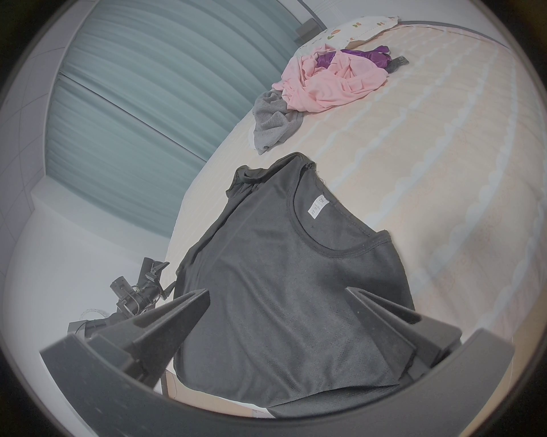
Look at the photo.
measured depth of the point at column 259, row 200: 0.295 m
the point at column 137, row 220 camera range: 1.821 m
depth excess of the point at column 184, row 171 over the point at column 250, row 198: 1.204 m
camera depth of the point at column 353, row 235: 0.148 m
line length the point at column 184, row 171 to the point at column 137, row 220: 1.299 m
